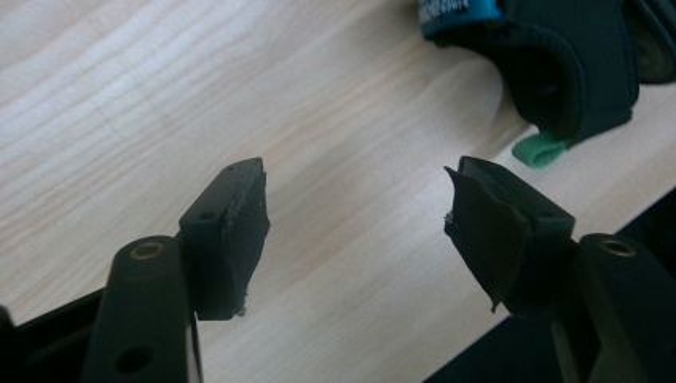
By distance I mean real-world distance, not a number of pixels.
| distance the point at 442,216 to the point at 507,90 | 7.2 centimetres |
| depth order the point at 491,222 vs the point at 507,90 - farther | The point at 507,90 |
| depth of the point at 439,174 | 17.6 centimetres |
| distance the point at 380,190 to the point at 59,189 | 15.2 centimetres |
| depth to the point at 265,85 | 16.6 centimetres |
